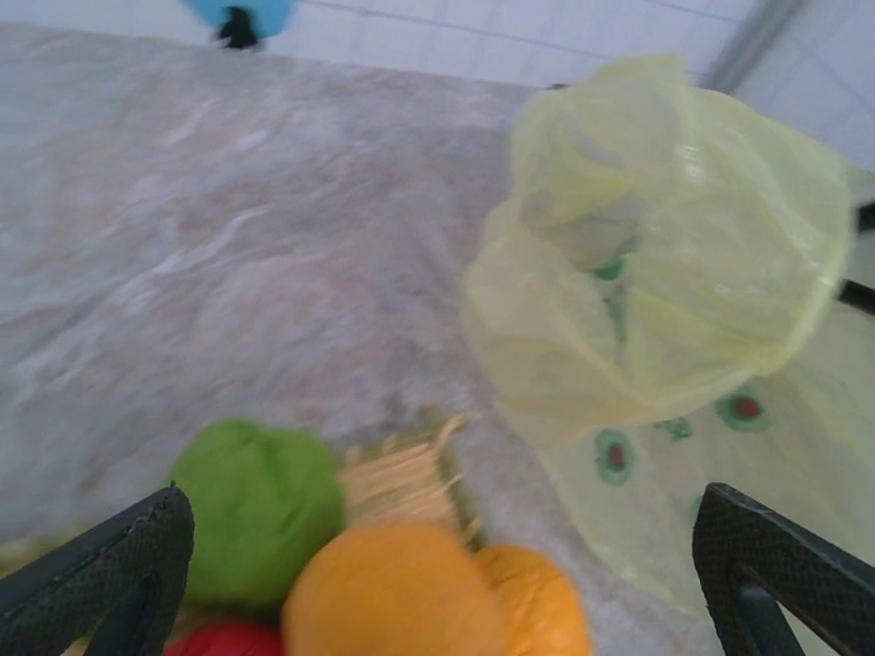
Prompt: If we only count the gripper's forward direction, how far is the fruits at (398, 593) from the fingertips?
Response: About 27 mm, forward only.

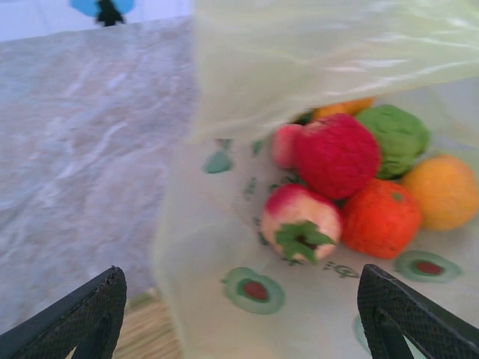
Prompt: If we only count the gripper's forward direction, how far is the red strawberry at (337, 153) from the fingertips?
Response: About 132 mm, forward only.

